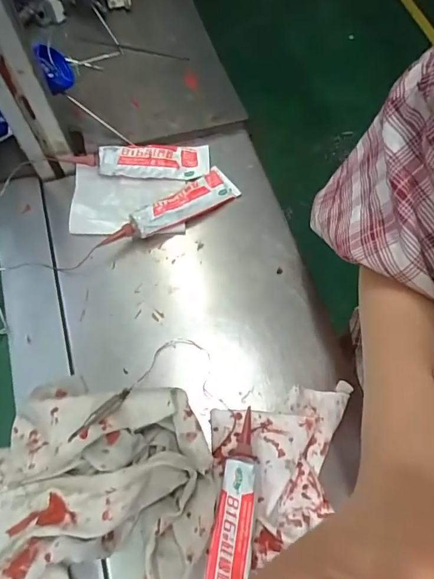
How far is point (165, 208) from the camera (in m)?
0.391
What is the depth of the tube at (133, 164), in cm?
42.2
